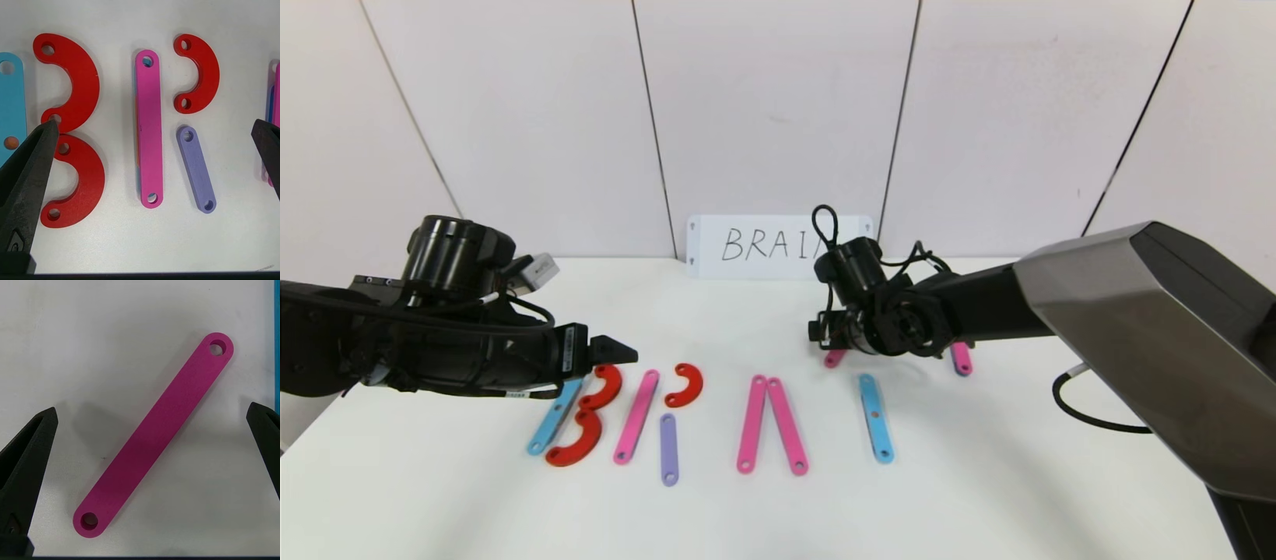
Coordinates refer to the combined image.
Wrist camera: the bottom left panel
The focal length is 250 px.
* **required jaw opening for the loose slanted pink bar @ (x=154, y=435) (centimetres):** 2
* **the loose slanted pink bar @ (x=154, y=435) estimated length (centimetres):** 13
